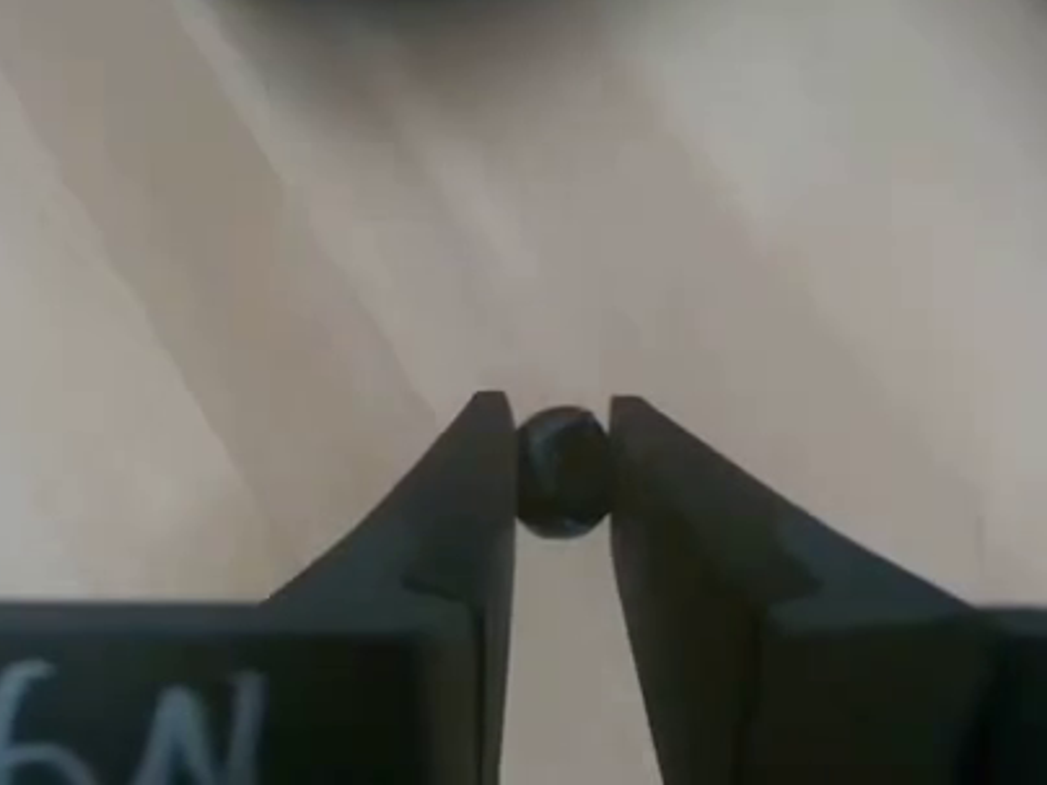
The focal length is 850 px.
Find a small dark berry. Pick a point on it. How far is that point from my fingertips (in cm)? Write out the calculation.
Where the fingertips would meet: at (560, 464), depth ≈ 10.9 cm
Small dark berry: at (561, 470), depth ≈ 9.7 cm
Ahead = object depth - fingertip depth = 9.7 - 10.9 = -1.2 cm
Right of the fingertips ≈ -0.1 cm
Down from the fingertips ≈ -0.1 cm
Distance = √(ahead² + right² + down²) = √((-1.2)² + (-0.1)² + (-0.1)²) = 1.2 cm
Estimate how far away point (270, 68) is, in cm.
22.1
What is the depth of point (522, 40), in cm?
21.8
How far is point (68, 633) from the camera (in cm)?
3.6
